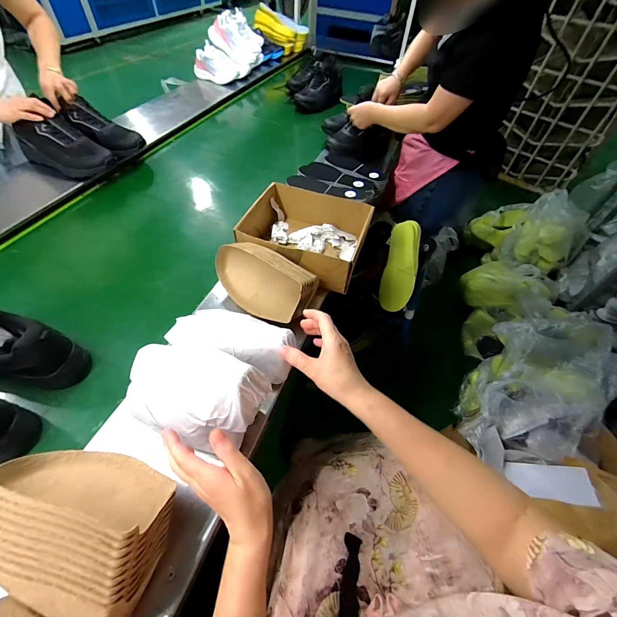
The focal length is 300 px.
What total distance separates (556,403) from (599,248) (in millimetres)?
922

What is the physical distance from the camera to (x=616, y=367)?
2.861 feet

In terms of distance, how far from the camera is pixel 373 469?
65.0 cm

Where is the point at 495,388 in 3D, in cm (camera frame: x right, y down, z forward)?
(51.4, 22.1, 83.8)

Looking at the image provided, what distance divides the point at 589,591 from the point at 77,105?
1363 mm

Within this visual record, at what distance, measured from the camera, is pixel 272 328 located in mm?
499

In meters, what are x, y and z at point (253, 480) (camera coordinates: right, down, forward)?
(-0.058, 0.184, 0.325)

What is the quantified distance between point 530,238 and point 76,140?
176.8cm

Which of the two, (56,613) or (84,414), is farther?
(84,414)

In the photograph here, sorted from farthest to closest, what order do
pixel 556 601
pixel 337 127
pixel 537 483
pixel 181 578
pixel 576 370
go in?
pixel 337 127 → pixel 576 370 → pixel 537 483 → pixel 181 578 → pixel 556 601

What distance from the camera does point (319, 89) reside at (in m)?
1.316

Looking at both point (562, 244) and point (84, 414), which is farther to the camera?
point (562, 244)

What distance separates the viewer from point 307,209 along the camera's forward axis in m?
0.804

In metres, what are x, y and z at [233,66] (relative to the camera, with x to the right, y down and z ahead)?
(-0.343, -1.106, 1.390)

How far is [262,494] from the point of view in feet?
1.071

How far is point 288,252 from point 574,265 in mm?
1426

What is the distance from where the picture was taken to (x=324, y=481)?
0.621 metres

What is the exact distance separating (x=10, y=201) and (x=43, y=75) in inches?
15.66

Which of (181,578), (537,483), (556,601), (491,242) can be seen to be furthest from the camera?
(491,242)

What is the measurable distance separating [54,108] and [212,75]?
2.582ft

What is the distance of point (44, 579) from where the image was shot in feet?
0.998

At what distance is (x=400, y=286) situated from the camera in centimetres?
95.1

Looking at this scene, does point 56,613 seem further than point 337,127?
No
